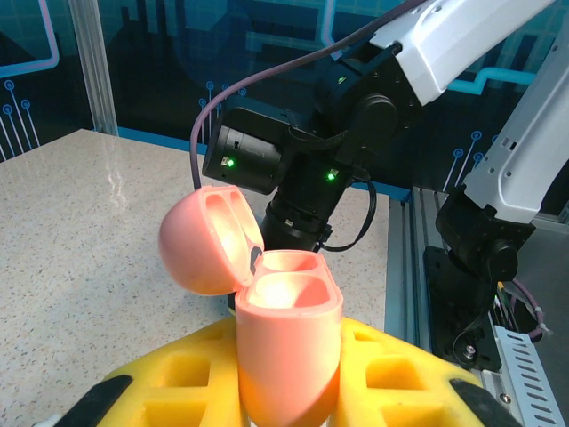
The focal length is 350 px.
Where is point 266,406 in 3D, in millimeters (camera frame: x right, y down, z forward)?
(-3, 35, 62)

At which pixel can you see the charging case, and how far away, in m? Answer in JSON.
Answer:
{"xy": [286, 331], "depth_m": 0.058}

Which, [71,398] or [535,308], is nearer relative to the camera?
[71,398]

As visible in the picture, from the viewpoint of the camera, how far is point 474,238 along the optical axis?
1.165 feet

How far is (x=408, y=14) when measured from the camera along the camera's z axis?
0.258 metres

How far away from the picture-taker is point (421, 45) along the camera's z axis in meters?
0.241

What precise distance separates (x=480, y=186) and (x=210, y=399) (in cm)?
37.6

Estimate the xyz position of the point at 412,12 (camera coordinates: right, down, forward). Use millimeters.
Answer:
(96, -149, 256)

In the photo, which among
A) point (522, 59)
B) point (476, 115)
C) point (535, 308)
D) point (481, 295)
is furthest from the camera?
point (476, 115)

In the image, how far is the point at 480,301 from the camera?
1.352 ft

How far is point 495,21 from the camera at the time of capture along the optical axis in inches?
9.63

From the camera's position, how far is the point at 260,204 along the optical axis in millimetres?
599

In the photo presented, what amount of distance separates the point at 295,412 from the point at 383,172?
0.700 m

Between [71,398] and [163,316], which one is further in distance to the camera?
[163,316]

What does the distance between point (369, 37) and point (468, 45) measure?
7.5cm

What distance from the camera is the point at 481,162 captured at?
1.188ft

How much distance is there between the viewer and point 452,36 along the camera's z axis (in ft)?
0.797

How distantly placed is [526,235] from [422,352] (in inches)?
14.30
